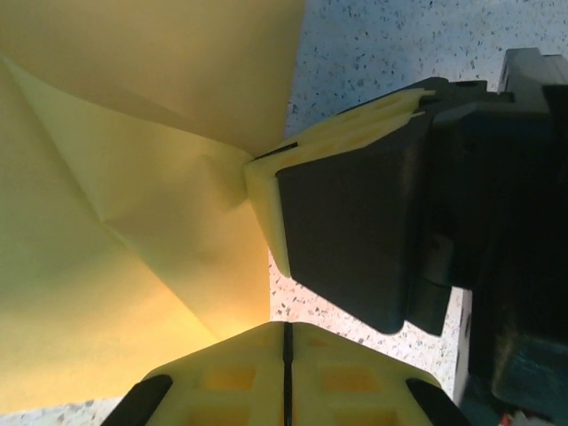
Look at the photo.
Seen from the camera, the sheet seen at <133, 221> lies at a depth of 113 millimeters.
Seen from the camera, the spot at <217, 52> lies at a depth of 119 millimeters.
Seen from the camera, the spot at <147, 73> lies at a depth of 108 millimeters.
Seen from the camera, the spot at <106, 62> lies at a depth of 102 millimeters.
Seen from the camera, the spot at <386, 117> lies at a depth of 95 millimeters.
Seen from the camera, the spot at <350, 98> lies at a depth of 150 millimeters.
